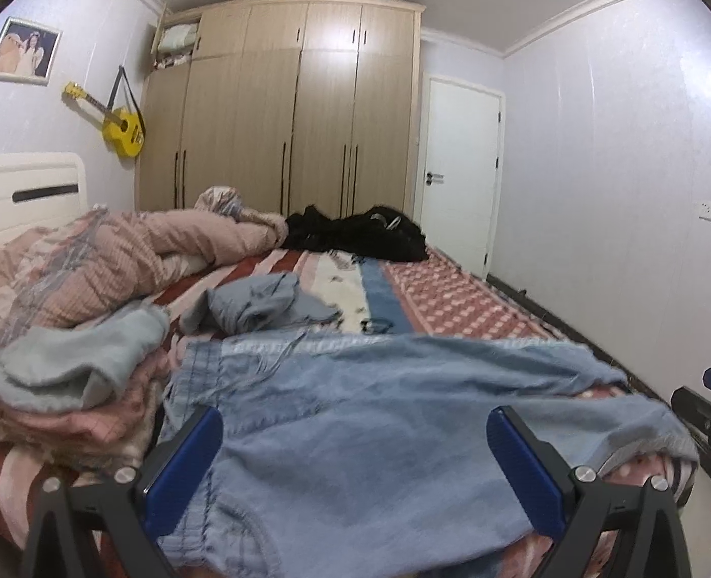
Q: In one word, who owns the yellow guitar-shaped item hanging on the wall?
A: Unknown
Q: How far into the scene is the point at (103, 264), counting from the camera in cm? Number only.
A: 59.6
Q: Estimate how far from the lens the crumpled grey-blue garment at (261, 305) is. (in cm) Number only.
A: 51.7
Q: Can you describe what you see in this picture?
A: A bedroom with a pair of blue jeans and other clothes and bedding spread over a patterned bed, with a tall wooden wardrobe and a white door behind.
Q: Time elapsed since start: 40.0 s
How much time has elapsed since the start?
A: 40.0 s
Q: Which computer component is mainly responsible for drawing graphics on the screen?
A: The graphics card (GPU)
Q: Which of the two, the spot at (320, 563) or the spot at (358, 529), is further from the camera?
A: spot at (358, 529)
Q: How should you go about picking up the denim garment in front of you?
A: Pinch a thick fold such as the waistband or a seam, then lift it slowly.
